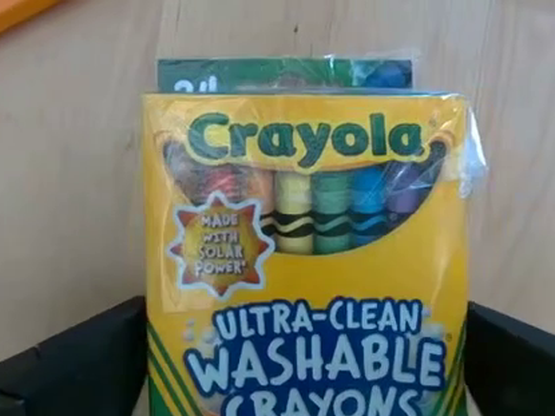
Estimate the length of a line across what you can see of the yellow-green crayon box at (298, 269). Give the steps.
True size ≈ 6.5 cm
Opposite edges: (146, 269), (467, 269)
Size in the image = 467 - 146 = 321 px
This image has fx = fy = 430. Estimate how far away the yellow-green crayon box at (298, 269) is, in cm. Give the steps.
Depth = focal length · true size / size in the image = 430 · 6.5 / 321 = 8.7 cm
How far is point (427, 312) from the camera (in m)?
0.087
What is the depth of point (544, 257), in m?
0.128
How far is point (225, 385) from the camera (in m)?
0.085
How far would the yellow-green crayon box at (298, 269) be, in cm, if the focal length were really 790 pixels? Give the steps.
Depth = focal length · true size / size in the image = 790 · 6.5 / 321 = 16.0 cm
